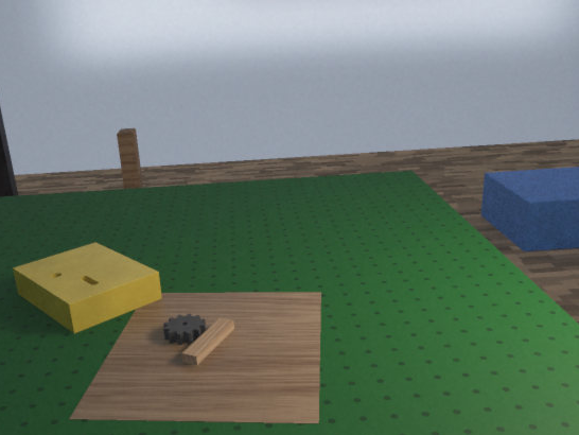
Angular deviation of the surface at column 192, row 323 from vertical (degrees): 90
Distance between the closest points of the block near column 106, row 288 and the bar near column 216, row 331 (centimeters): 12.5
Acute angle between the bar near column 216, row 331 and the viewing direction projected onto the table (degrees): 23
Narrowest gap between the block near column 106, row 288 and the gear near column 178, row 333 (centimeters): 8.3
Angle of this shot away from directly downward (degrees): 71
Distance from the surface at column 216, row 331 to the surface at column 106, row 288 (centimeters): 17.0
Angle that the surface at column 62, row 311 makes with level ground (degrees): 90
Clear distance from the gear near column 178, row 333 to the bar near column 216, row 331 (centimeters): 0.5
